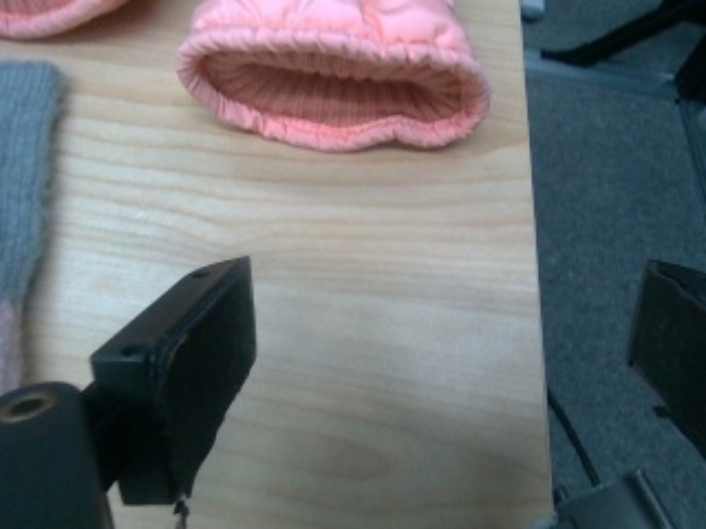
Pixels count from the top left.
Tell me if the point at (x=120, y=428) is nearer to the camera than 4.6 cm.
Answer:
no
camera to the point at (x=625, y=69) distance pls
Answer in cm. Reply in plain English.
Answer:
The point at (x=625, y=69) has a depth from the camera of 116.6 cm.
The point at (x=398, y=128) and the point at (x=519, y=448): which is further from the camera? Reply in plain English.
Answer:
Of the point at (x=398, y=128) and the point at (x=519, y=448), the more remote from the camera is the point at (x=398, y=128).
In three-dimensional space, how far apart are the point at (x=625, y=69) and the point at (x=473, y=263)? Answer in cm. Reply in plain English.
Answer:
Taking depth into account, the point at (x=625, y=69) and the point at (x=473, y=263) are 130.7 cm apart.
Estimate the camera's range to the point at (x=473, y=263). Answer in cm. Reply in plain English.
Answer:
Along the camera's viewing axis, the point at (x=473, y=263) is 15.5 cm out.
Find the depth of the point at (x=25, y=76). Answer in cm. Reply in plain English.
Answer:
The distance from the camera to the point at (x=25, y=76) is 17.7 cm.
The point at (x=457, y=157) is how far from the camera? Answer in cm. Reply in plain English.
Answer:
Looking through the camera, the point at (x=457, y=157) is about 17.7 cm away.
